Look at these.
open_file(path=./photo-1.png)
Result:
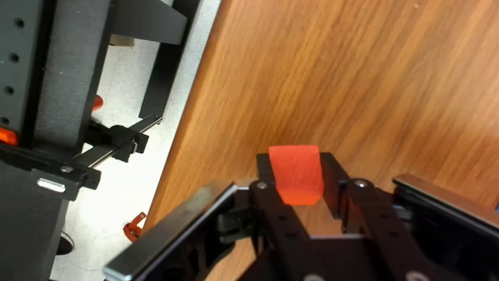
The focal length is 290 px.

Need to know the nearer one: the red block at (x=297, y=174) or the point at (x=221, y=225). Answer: The point at (x=221, y=225)
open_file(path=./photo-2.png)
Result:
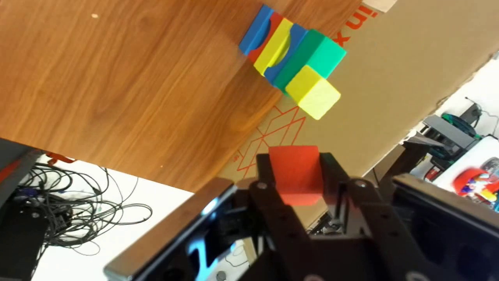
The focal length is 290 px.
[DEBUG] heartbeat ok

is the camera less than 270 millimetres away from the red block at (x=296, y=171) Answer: Yep
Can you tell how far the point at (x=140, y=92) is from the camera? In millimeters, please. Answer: 368 millimetres
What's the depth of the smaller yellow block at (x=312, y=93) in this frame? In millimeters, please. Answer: 239 millimetres
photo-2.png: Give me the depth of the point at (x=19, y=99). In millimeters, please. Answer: 325 millimetres
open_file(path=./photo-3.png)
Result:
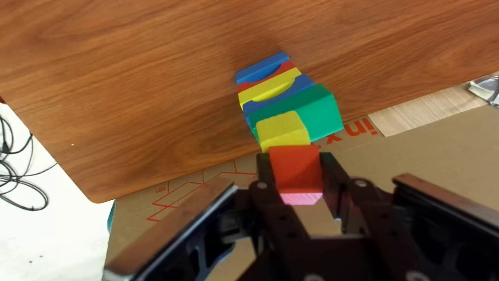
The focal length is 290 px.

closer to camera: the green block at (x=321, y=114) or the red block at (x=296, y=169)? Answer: The red block
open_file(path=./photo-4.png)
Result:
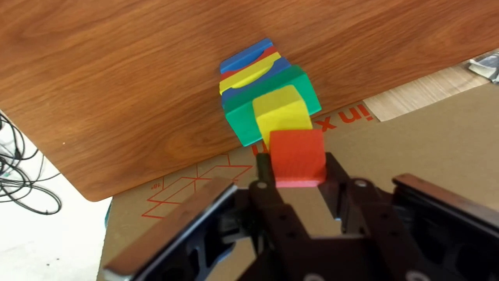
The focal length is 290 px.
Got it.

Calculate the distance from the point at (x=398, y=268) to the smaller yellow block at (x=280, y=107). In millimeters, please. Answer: 109 millimetres
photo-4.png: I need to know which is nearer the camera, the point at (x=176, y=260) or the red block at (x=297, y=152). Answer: The point at (x=176, y=260)
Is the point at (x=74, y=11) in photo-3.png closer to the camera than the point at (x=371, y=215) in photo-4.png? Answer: Nope
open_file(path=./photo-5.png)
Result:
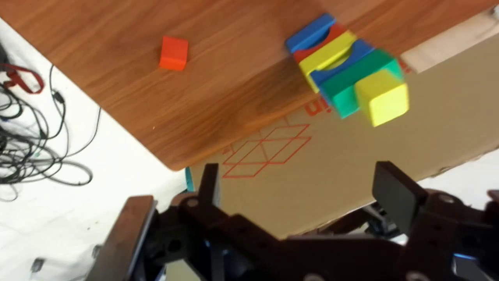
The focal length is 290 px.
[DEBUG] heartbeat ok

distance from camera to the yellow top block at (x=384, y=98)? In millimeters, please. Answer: 233 millimetres
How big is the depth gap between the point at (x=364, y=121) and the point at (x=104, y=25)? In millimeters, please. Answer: 100 millimetres
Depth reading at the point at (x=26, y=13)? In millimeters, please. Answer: 297 millimetres
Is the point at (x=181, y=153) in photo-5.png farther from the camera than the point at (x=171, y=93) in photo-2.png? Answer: Yep
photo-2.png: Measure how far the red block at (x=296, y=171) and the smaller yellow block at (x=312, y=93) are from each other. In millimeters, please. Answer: 101 millimetres
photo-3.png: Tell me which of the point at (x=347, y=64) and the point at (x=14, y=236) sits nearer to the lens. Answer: The point at (x=347, y=64)
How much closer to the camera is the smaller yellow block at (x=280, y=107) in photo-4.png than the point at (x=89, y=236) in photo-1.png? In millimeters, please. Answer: 858 millimetres
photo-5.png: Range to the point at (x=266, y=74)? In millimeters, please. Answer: 396 millimetres
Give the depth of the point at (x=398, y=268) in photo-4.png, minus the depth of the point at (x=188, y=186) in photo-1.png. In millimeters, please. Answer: -120 millimetres
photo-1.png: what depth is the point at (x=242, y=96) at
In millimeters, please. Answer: 179 millimetres
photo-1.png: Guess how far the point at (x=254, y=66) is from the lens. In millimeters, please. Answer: 173 millimetres
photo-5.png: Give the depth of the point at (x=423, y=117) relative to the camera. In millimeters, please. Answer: 389 millimetres
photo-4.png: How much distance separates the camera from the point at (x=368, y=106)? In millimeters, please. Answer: 369 millimetres
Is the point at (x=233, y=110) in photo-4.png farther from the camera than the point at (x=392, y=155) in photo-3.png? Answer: Nope
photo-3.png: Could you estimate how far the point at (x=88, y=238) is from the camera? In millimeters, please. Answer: 1460 millimetres
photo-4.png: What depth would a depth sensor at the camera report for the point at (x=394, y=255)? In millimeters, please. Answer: 78 millimetres
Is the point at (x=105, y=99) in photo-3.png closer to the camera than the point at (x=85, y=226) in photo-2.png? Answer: Yep
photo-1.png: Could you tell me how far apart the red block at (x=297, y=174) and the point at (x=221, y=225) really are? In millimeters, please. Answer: 57 millimetres
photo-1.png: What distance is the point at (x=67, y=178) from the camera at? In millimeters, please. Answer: 198 millimetres
